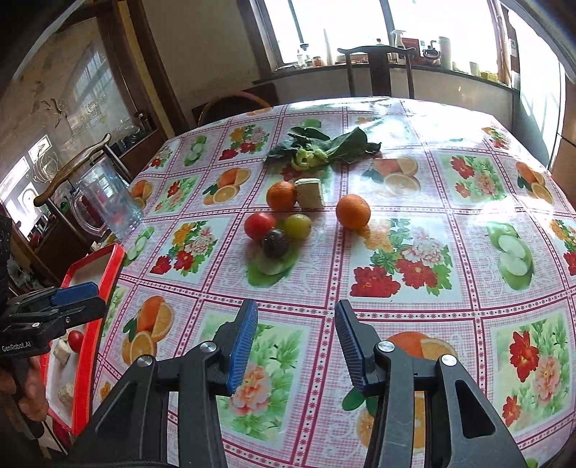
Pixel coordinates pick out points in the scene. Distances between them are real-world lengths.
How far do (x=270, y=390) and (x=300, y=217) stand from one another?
15.3 cm

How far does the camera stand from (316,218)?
23.9cm

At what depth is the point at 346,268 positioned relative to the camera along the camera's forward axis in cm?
18.9

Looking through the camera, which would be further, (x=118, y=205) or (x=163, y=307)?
(x=118, y=205)

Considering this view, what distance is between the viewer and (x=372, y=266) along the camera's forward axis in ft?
0.601

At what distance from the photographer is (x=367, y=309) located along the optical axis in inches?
6.27

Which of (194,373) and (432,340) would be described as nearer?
(194,373)

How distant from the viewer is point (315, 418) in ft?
0.372

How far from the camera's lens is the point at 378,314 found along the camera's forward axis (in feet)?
0.505

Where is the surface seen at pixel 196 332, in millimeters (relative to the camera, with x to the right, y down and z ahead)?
(-89, 77, 178)

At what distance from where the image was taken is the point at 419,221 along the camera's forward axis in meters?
0.201

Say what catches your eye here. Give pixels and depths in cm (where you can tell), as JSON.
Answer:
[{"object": "orange", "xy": [282, 195], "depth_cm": 23.7}, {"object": "red tomato", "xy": [76, 341]}, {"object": "green fruit", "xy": [297, 226], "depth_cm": 20.9}, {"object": "dark plum", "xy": [275, 243], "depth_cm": 20.0}, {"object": "pale cut wedge", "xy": [310, 193], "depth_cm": 23.1}]

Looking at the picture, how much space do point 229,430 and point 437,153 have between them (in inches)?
15.45

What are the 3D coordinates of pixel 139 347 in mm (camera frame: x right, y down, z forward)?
(-163, 105, 173)

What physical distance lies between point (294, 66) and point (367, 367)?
5.383 feet

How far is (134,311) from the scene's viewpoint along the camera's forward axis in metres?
0.209

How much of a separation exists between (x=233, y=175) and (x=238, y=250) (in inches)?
6.76

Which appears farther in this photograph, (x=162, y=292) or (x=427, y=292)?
(x=162, y=292)
